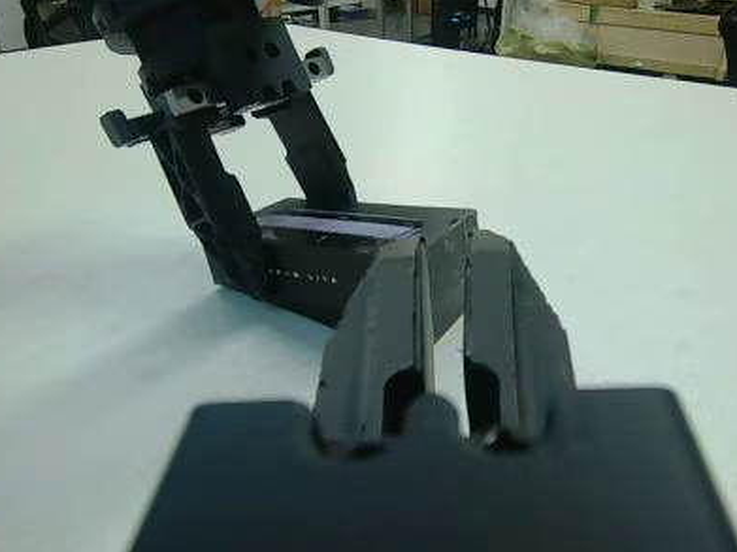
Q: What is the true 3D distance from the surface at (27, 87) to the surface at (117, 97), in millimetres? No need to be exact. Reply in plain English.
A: The Euclidean distance from the surface at (27, 87) to the surface at (117, 97) measures 108 mm.
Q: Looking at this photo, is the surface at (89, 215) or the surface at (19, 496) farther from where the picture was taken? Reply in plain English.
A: Given the surface at (89, 215) and the surface at (19, 496), the farther one from the lens is the surface at (89, 215).
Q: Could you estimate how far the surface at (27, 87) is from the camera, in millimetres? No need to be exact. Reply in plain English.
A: In camera coordinates, the surface at (27, 87) has a depth of 605 mm.
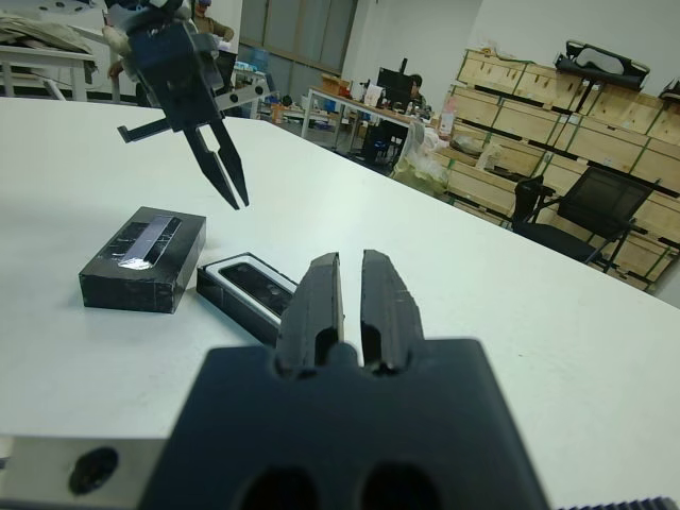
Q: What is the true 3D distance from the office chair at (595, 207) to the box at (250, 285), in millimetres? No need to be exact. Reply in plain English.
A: The Euclidean distance from the office chair at (595, 207) to the box at (250, 285) measures 2584 mm.
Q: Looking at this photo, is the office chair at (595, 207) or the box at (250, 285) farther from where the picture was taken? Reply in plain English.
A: Given the office chair at (595, 207) and the box at (250, 285), the farther one from the lens is the office chair.
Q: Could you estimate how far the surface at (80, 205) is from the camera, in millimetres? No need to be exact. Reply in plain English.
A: In camera coordinates, the surface at (80, 205) has a depth of 303 mm.
